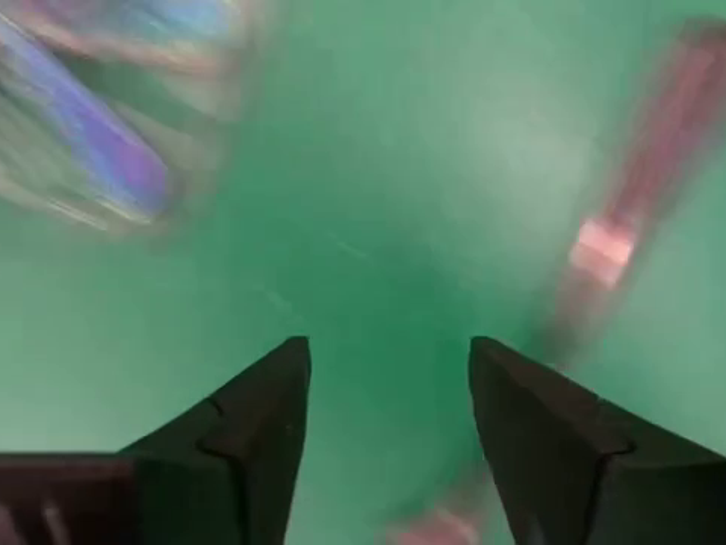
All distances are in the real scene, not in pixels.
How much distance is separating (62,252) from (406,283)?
10.7cm

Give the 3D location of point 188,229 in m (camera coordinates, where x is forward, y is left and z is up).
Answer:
(0.141, 0.052, 0.013)

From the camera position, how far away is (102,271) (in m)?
0.145

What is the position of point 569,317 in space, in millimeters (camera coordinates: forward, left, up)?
(131, -55, -12)

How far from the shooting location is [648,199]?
0.126 m

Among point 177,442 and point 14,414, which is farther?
point 14,414

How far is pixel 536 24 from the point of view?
0.129 meters

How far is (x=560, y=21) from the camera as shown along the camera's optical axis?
12.8 centimetres

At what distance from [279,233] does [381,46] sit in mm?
59

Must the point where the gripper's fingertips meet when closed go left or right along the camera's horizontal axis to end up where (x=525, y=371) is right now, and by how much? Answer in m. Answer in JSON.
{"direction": "right", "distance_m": 0.022}

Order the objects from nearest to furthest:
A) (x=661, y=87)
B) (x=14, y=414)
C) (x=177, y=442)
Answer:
(x=177, y=442) < (x=661, y=87) < (x=14, y=414)

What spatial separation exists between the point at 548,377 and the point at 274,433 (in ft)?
0.151

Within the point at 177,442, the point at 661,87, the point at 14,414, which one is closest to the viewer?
the point at 177,442

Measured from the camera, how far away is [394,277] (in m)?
0.134

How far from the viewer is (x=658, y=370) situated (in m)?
0.128

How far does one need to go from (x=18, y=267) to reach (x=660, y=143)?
189mm

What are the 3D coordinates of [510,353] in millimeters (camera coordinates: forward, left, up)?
(93, -28, -15)

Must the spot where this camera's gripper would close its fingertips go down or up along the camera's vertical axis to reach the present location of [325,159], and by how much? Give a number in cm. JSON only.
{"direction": "up", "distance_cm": 5.1}

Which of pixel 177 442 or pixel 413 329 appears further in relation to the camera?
pixel 413 329

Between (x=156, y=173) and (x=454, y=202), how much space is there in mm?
87

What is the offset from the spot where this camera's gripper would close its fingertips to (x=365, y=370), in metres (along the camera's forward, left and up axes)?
(0.026, 0.005, -0.008)

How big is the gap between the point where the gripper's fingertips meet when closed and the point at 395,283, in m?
0.030

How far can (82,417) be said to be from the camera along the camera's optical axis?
146 millimetres

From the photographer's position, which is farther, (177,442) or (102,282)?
(102,282)

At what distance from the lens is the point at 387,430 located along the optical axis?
13.4cm

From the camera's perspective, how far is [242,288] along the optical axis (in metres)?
0.139
